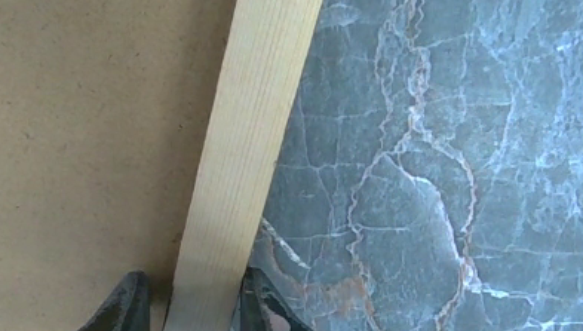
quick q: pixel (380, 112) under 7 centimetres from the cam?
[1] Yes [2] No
2
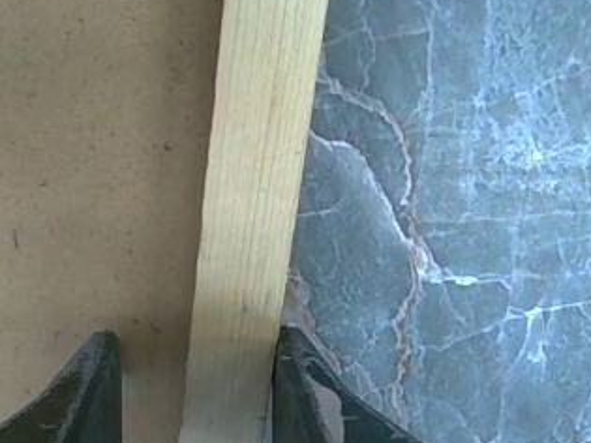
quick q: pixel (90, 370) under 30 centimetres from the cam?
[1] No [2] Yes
2
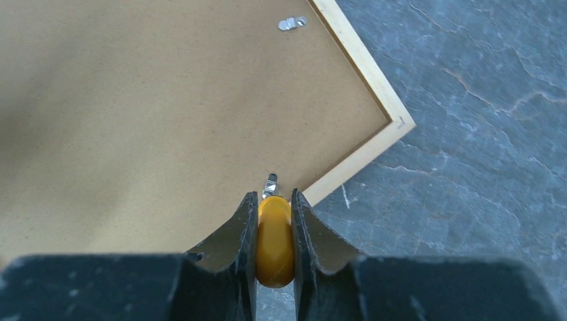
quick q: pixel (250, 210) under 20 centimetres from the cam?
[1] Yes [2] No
1
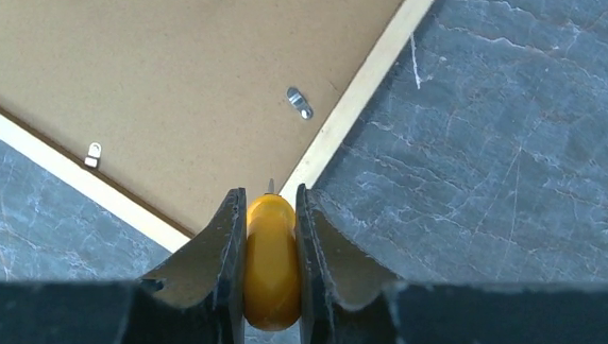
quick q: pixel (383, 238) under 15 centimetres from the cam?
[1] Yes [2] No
2
